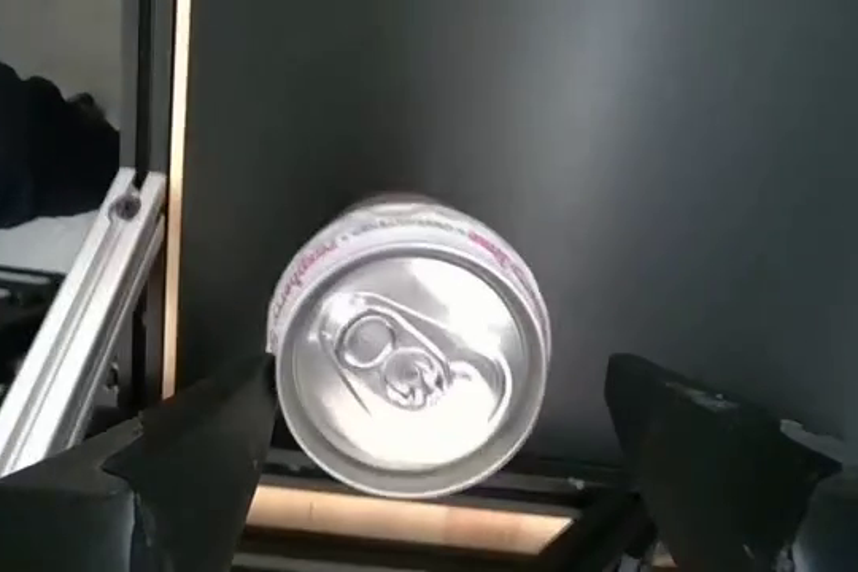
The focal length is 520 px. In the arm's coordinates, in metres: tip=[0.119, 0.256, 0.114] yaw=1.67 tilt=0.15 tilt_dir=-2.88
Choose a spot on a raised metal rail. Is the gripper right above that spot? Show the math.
Raised metal rail: pixel (70, 350)
Going straight down, the gripper lands at: (441, 375)
Offset right in the picture ~ -0.131 m
Offset up in the picture ~ -0.020 m (measured in the arm's xy plane; from this camera angle, the point appears above the landing spot)
Picture right, in the arm's axes = (cos(yaw), sin(yaw)) = (cos(1.67), sin(1.67)) = (-0.099, 0.995)
Picture up, in the arm's axes = (-sin(yaw), cos(yaw)) = (-0.995, -0.099)
Move = offset right * picture right + offset up * picture up = -0.131 * (-0.099, 0.995) + (-0.020) * (-0.995, -0.099) = (0.033, -0.128) m
Goal = tip + move = (0.119, 0.256) + (0.033, -0.128) = (0.152, 0.128) m
Length of the move = sqrt(0.033**2 + (-0.128)**2) = 0.132 m
Lined up (within 0.02 m)? 0.132 >= 0.02, so no
